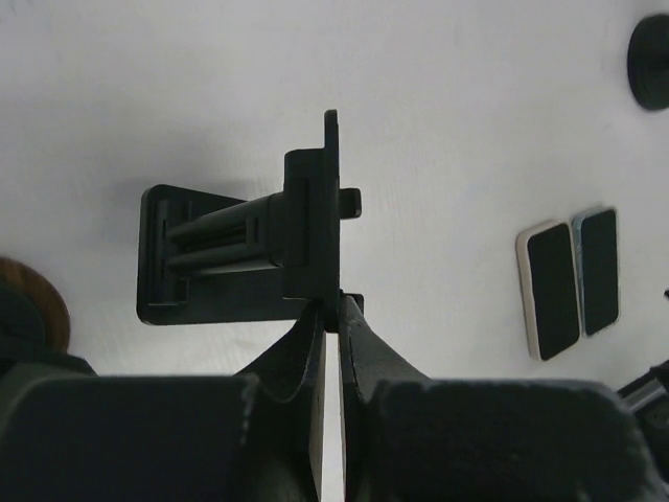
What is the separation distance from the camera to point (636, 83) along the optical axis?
0.479m

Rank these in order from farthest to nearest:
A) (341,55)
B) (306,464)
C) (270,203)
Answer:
(341,55) > (270,203) > (306,464)

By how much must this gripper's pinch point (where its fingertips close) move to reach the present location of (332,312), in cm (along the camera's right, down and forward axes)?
(0.0, 0.0, -1.9)

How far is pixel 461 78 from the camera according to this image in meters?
0.366

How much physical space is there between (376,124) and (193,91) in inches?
5.57

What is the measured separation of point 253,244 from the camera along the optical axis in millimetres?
152

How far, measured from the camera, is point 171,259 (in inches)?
7.81

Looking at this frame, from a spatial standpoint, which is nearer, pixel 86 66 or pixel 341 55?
pixel 86 66

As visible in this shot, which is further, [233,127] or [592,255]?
[592,255]

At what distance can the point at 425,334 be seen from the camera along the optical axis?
1.242ft

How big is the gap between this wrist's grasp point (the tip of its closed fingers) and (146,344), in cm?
17.7

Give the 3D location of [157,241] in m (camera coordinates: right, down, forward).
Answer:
(-0.090, -0.008, 0.205)

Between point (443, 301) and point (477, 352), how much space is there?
0.244ft

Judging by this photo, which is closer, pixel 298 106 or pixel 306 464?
pixel 306 464

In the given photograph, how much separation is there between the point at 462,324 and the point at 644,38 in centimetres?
40.2

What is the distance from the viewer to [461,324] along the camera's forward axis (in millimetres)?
398

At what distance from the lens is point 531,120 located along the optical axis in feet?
1.356

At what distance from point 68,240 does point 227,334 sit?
116 millimetres

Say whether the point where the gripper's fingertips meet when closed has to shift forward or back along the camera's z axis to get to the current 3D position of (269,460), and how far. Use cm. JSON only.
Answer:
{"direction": "back", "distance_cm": 9.9}

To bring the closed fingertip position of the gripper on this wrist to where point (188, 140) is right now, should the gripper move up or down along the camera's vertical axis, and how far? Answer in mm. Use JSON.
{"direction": "up", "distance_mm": 94}

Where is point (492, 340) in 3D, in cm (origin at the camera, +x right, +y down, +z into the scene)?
(16.1, 8.5, 42.1)

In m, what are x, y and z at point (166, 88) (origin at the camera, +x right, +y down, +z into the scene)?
(-0.108, -0.107, 0.259)

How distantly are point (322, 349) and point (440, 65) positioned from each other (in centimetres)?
32.8

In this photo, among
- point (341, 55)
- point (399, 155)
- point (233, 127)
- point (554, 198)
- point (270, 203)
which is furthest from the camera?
point (554, 198)

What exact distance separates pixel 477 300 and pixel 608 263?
207 mm

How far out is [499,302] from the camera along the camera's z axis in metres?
0.419

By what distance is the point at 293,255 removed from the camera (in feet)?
0.444
